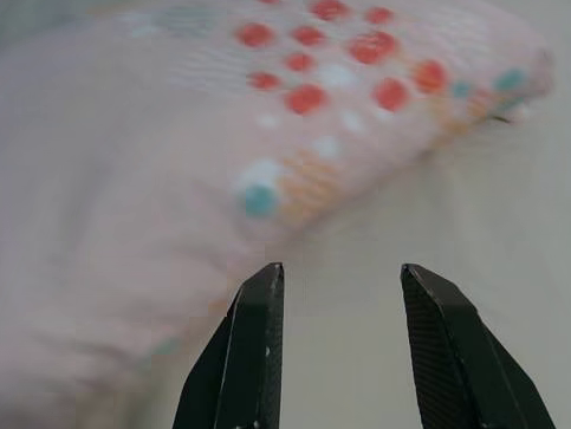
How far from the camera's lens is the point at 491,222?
1.455 feet

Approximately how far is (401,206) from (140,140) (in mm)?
242

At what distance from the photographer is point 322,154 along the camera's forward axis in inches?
13.97

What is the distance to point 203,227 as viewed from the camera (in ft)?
1.023

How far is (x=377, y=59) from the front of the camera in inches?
15.63

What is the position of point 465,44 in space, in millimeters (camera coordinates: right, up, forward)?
(160, 152, 423)

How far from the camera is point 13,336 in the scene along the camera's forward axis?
0.256 m

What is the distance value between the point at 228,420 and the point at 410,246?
0.372 metres

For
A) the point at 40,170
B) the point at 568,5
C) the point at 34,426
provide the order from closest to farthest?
the point at 34,426
the point at 40,170
the point at 568,5

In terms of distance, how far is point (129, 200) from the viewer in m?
0.298

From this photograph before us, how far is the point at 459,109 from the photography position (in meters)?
0.420

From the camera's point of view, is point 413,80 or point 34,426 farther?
point 413,80

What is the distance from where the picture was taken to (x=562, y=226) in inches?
17.75

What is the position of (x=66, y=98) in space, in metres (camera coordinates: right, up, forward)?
(-0.156, 0.083, 0.347)

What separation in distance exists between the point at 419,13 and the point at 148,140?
27.4cm

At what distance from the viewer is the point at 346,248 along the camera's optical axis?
0.415m

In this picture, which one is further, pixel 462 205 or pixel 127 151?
pixel 462 205

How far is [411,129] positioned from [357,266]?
0.123m

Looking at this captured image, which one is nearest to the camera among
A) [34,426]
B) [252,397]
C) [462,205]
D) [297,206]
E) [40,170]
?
[252,397]

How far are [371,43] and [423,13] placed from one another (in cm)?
7.1

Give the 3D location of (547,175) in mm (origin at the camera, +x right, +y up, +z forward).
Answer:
(274, 41, 493)

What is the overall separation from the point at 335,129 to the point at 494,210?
0.638 ft

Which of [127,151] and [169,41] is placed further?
[169,41]
